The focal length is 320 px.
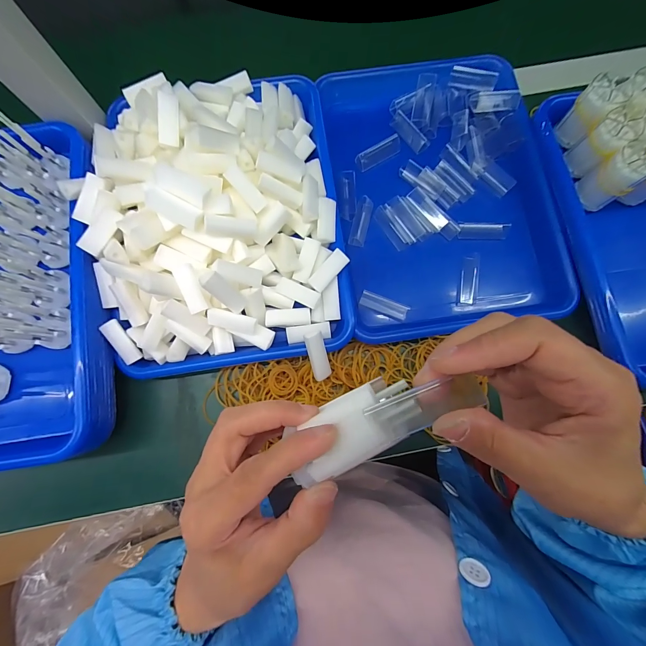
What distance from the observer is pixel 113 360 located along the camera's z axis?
0.316m

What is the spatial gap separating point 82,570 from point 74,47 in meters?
1.207

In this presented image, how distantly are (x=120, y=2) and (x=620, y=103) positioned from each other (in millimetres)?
1173

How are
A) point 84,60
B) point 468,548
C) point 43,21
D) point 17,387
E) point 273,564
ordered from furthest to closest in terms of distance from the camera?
point 84,60 > point 43,21 > point 17,387 > point 468,548 > point 273,564

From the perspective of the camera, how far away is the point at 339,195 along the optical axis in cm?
36.1

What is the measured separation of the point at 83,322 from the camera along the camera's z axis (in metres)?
0.288

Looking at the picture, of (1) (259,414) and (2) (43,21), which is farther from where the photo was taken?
(2) (43,21)

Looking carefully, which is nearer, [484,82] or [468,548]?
[468,548]

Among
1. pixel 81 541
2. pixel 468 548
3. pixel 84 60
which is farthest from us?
pixel 84 60

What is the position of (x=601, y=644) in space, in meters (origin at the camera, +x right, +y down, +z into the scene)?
(0.185, 0.213, 0.209)

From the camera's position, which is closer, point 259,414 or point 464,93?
point 259,414

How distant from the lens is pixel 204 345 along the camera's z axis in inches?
12.24

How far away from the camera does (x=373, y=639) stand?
0.190 m

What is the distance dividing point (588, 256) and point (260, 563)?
1.290 feet

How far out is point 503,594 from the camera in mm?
210

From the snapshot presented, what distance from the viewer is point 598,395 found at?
12.6cm

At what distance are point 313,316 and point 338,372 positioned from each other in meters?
0.064

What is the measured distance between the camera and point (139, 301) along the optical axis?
31.4 cm

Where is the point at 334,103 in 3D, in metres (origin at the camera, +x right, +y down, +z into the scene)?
(0.014, -0.279, 0.401)

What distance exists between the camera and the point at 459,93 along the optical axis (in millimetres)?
384

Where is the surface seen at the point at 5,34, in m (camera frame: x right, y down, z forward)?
(-0.257, -0.233, 0.254)

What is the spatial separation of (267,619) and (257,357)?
201mm
